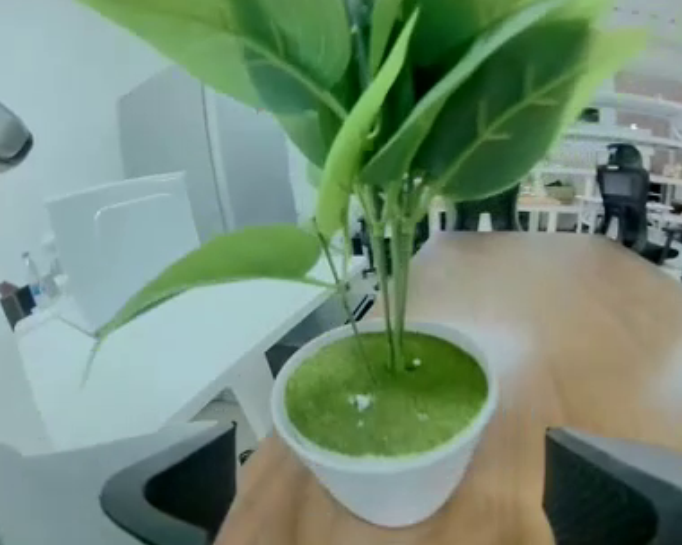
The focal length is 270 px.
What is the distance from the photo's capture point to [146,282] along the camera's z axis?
20.37 inches

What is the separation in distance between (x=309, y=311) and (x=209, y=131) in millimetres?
798

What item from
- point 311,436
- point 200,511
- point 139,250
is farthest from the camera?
point 139,250

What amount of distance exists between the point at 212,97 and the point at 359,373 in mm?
1027

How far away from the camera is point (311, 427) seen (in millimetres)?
118

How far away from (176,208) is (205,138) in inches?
17.50

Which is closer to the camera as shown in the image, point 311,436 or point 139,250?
point 311,436

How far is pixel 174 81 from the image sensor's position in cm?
83.7

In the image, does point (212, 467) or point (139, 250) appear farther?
point (139, 250)

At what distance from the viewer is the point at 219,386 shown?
0.28m

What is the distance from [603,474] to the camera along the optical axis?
3.0cm

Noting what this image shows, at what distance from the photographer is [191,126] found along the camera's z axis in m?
0.87

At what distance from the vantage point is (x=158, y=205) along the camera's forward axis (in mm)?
537

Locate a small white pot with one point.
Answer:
[383, 434]

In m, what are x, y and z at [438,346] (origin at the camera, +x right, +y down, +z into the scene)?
(0.058, 0.044, 0.150)

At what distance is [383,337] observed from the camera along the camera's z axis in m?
0.17

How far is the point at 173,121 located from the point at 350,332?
1.13 metres

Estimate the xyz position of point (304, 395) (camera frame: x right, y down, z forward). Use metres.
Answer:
(-0.021, 0.065, 0.137)
